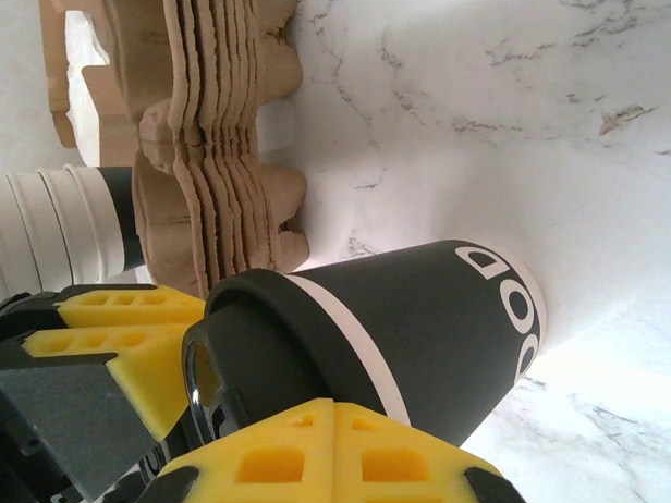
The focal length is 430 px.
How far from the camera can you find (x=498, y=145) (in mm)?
168

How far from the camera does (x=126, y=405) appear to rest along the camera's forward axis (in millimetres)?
138

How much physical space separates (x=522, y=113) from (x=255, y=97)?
4.86 inches

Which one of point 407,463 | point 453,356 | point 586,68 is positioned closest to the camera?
point 407,463

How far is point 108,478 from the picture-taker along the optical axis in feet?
0.48

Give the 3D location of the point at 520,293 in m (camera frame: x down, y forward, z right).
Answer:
(0.015, 0.155, 0.067)

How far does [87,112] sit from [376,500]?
60.3 centimetres

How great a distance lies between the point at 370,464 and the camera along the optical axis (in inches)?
2.77

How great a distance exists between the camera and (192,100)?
0.19 m

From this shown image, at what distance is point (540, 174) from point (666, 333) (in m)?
0.07

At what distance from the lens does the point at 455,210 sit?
19.0 cm

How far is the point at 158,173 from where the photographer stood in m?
0.27

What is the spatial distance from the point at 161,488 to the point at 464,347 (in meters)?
0.09

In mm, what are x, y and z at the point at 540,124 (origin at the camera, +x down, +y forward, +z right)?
(-45, 154, 73)

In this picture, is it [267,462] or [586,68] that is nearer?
[267,462]

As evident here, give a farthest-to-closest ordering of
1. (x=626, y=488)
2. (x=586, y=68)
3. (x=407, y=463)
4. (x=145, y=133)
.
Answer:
(x=145, y=133) > (x=626, y=488) > (x=586, y=68) > (x=407, y=463)

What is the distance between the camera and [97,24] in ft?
1.47

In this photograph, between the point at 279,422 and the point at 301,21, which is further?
the point at 301,21

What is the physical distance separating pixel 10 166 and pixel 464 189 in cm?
69.6

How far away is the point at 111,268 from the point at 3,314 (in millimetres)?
139

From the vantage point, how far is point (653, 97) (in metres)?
0.13

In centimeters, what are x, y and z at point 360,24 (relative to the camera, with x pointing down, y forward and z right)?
(-10.9, 20.6, 1.2)

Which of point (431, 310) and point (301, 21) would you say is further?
point (301, 21)
